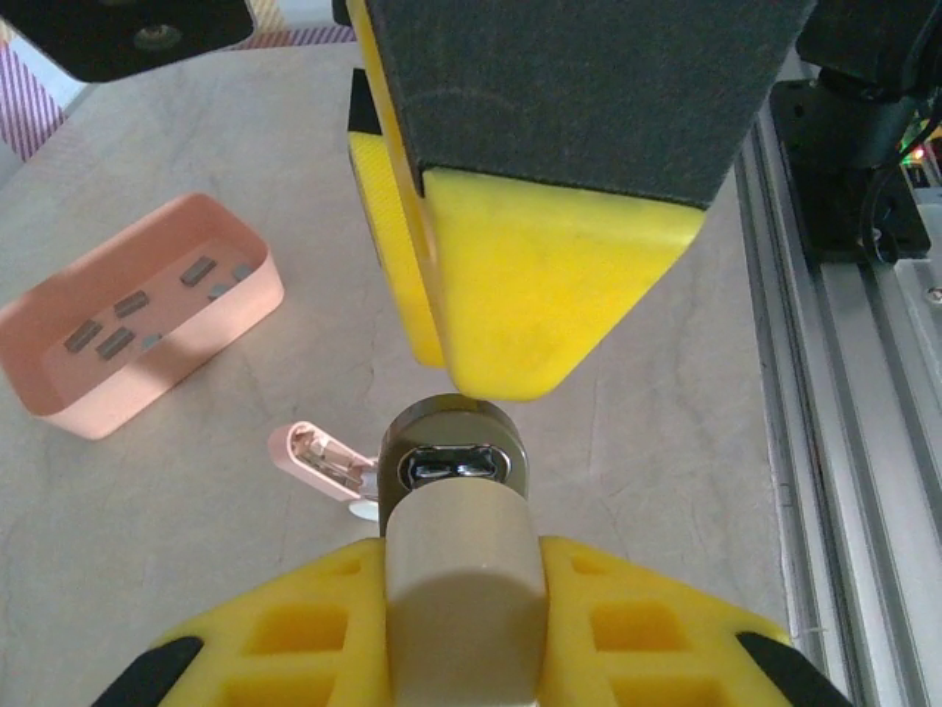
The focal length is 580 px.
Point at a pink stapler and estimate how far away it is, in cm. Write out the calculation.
Location: (312, 457)
Edges: (317, 489), (344, 445)
Apparent size = sqrt((344 - 317)^2 + (489 - 445)^2) = 52 px
Physical size: about 2.5 cm
Distance from the camera = focal length * physical size / apparent size = 580 * 2.5 / 52 = 27.9 cm
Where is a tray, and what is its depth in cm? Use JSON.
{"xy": [177, 377], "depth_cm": 39.4}
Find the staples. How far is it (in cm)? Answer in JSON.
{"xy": [130, 305], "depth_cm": 44.7}
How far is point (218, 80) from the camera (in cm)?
66.0
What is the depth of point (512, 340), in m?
0.081
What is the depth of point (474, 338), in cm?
8.0
